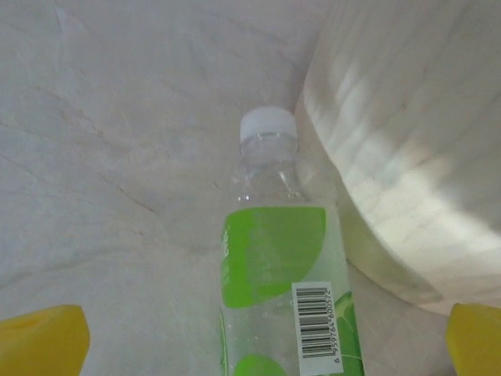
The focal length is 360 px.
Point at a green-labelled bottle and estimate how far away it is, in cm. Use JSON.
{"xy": [282, 306], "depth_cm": 14.0}
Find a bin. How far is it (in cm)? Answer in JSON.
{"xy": [433, 132], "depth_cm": 11.4}
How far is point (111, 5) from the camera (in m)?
0.264
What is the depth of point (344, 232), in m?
0.196
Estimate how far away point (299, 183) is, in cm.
17.5
